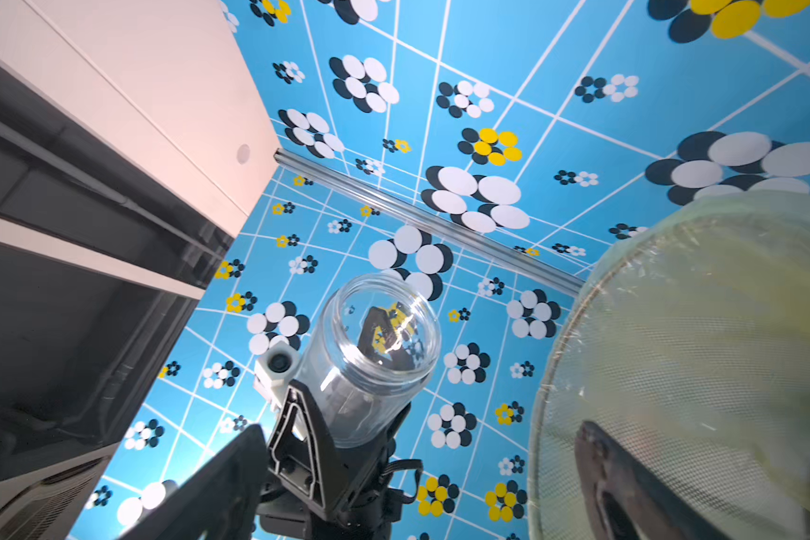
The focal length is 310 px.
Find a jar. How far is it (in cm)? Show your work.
Location: (370, 356)
Edges: (320, 315), (410, 400)
Span in pixels = √((410 - 320)² + (400 - 315)²) = 124 px
Actual span ≈ 7.5 cm
Depth = focal length × actual span / span in pixels = 310 × 7.5 / 124 = 18.8 cm
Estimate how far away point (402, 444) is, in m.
0.77
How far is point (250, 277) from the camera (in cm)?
84.7
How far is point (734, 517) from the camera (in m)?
0.30
